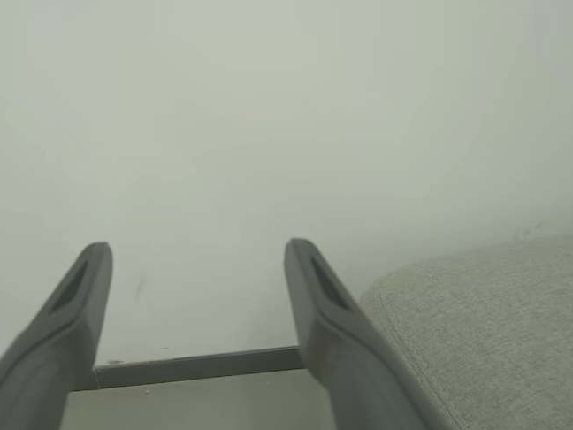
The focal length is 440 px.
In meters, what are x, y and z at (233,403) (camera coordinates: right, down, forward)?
(-0.080, 0.290, 0.672)

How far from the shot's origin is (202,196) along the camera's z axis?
0.59 metres

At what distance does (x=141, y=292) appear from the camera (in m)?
0.63

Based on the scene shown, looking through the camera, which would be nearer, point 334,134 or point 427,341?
point 427,341

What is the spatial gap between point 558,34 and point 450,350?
0.46m

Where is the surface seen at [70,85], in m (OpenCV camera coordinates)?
(-0.252, -0.156, 0.490)

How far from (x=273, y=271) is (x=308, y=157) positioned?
17.4 cm

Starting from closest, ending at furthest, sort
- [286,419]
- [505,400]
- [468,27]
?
[505,400], [468,27], [286,419]

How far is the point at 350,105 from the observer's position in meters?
0.57

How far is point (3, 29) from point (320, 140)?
0.40 m

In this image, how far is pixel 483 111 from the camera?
614 millimetres

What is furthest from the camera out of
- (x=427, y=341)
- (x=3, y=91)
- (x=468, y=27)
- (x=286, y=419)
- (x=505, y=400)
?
(x=286, y=419)

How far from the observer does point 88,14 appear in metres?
0.47

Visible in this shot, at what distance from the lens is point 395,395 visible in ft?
0.25

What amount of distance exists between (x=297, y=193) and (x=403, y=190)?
13.9 centimetres

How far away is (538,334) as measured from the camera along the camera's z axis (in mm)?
291

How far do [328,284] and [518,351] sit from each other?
225mm

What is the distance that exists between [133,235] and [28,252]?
0.16 m

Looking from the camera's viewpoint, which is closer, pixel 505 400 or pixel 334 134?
pixel 505 400

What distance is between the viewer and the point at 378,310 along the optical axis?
1.192ft

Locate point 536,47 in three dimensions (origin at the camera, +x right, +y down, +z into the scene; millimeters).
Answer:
(277, -190, 590)

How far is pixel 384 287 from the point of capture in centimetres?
38.4

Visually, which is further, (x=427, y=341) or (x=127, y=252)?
(x=127, y=252)
